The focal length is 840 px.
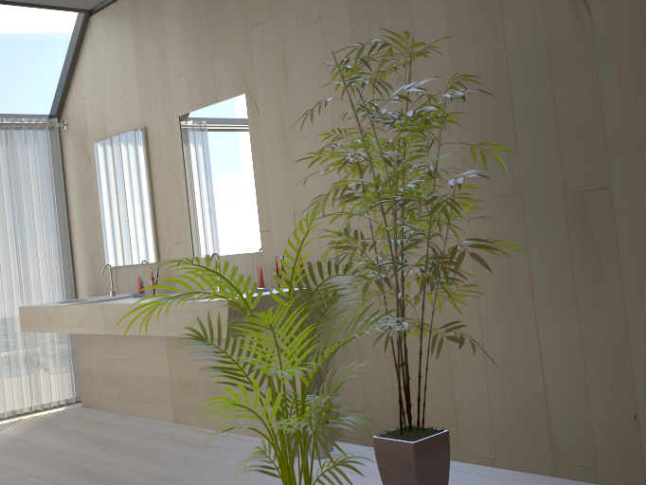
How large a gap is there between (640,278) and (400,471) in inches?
42.9

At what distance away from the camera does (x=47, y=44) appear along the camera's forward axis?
617 inches

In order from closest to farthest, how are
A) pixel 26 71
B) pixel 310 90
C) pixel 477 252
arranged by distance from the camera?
1. pixel 477 252
2. pixel 310 90
3. pixel 26 71

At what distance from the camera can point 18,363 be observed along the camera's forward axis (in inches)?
224

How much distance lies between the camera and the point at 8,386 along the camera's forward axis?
5643mm

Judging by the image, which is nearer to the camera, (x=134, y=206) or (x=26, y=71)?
(x=134, y=206)

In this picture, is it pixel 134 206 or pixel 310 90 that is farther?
pixel 134 206

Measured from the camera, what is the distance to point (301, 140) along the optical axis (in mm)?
4233

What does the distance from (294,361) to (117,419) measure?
2990 mm

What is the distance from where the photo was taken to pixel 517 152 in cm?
334

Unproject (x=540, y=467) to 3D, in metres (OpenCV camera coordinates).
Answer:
(0.85, 0.88, 3.38)

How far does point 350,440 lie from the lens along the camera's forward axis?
415 cm

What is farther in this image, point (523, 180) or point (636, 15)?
point (523, 180)

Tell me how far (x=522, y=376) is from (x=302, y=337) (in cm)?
123

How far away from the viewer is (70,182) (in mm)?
6087

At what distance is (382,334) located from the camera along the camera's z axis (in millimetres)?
2955

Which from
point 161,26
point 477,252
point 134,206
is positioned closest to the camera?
point 477,252

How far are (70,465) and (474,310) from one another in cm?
220

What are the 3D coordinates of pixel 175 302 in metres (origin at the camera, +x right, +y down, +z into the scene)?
(-0.75, 0.31, 4.22)

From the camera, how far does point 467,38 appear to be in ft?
11.4

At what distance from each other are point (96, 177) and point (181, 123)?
3.68 ft

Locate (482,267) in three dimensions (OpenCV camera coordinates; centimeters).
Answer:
(65, 10, 350)

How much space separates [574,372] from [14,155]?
4177mm
